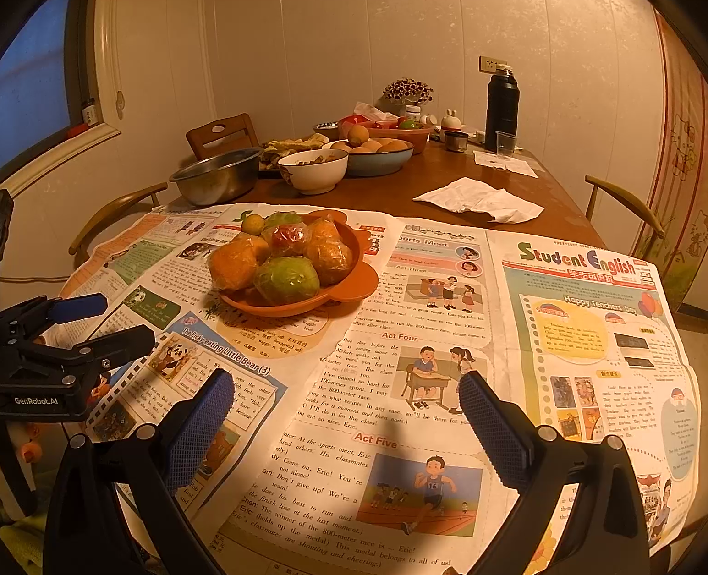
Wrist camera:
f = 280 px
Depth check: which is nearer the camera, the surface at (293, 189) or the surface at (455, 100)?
the surface at (293, 189)

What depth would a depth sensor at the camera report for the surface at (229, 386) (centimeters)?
about 10.4 cm

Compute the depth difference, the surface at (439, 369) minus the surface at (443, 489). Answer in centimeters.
about 6.0 cm

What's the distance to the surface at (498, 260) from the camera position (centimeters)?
about 26.6 cm

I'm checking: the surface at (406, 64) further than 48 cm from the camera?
yes

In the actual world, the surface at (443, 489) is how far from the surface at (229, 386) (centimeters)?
about 11.7 cm

